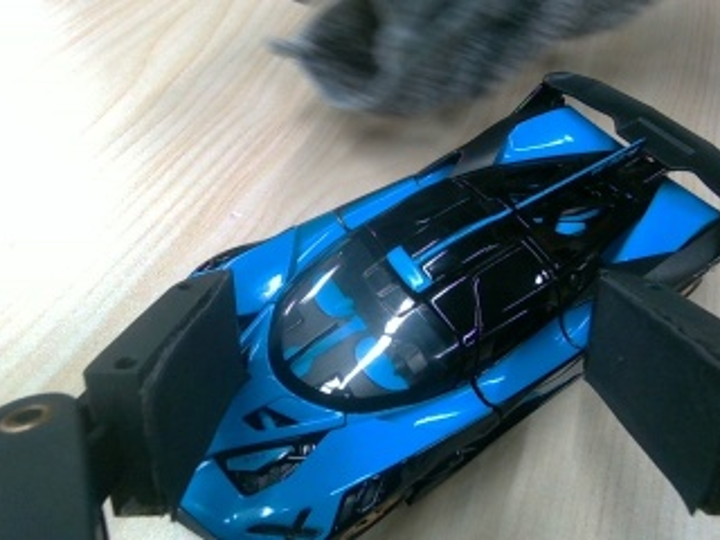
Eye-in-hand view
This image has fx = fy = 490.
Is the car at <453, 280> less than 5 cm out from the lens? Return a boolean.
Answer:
false
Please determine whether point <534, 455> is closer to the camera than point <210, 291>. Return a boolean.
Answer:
false
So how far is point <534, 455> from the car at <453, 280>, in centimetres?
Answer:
4.8 cm
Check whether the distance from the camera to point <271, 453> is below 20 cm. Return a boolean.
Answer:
true
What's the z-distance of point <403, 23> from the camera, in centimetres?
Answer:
14.4 cm
